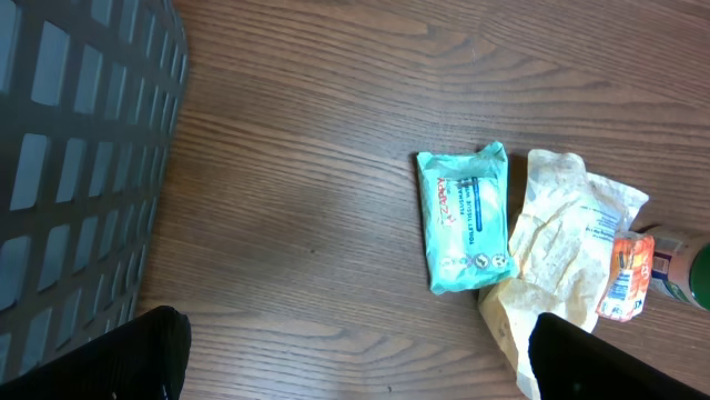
Question: As a diptych made by cutting this image in two, which panel omits the teal packet at (462, 179), right or left?
Answer: left

Question: Sliding a ruler held flat across the picture from its top edge downward, which of the orange packet at (619, 307) or the teal packet at (462, 179) does the ruler reach first?
Answer: the teal packet

Question: An instruction says 'move ___ from the orange packet at (619, 307) to reach the teal packet at (462, 179)' in the camera's view. Which word would make it wrong, right or left?
Answer: right

Question: To back away from the orange packet at (619, 307), should the gripper move toward the left or right side of the image?
Answer: left

